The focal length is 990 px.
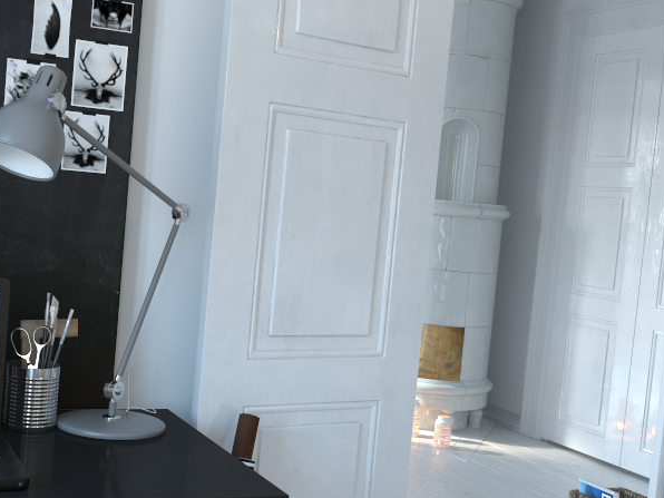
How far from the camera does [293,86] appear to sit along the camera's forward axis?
7.64 feet

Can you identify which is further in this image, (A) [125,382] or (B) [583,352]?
(B) [583,352]

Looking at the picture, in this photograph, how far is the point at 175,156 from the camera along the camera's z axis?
2360 mm

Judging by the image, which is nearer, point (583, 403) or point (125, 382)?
point (125, 382)

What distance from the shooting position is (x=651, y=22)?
534cm

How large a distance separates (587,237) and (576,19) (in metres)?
1.27

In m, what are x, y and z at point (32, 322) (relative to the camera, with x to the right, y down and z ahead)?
(-0.62, 0.15, 2.02)

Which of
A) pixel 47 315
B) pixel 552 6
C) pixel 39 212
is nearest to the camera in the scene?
pixel 47 315

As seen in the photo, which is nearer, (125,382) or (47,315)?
(47,315)

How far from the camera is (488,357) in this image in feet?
19.7

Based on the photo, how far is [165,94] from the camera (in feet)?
7.66

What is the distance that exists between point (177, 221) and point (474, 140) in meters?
3.85

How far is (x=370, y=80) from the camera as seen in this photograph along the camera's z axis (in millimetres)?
2465

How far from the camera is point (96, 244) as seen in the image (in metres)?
2.23

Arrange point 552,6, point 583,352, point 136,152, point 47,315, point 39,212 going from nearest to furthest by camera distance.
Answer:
point 47,315
point 39,212
point 136,152
point 583,352
point 552,6

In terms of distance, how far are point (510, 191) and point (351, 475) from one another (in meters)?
4.06

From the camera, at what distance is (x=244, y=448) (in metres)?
2.24

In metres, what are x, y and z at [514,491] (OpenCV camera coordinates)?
(0.85, 1.14, 4.71)

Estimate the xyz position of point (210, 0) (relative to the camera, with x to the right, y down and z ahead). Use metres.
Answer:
(-0.29, -0.60, 2.37)

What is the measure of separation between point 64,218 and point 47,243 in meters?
0.07

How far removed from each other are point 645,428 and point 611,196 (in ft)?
4.09

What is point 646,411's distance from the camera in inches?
205

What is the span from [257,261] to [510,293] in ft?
13.7
